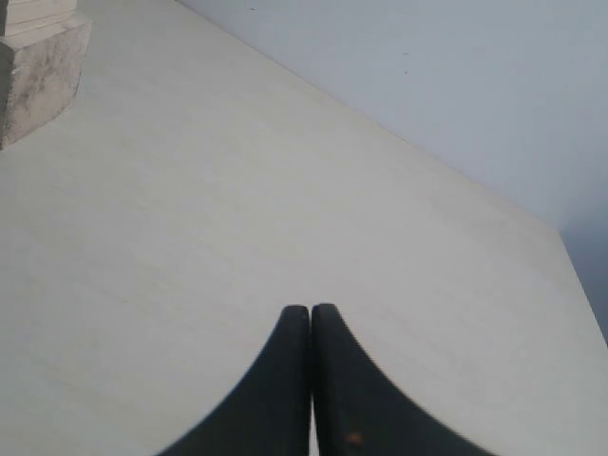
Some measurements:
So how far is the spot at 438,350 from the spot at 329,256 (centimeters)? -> It comes to 11.9cm.
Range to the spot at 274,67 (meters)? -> I'd estimate 0.610m.
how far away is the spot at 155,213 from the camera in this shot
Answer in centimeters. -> Close to 34.3cm.
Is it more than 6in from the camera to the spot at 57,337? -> Yep.
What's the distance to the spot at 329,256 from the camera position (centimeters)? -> Somewhere near 40.6cm.
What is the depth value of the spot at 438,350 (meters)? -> Estimated at 0.393m.
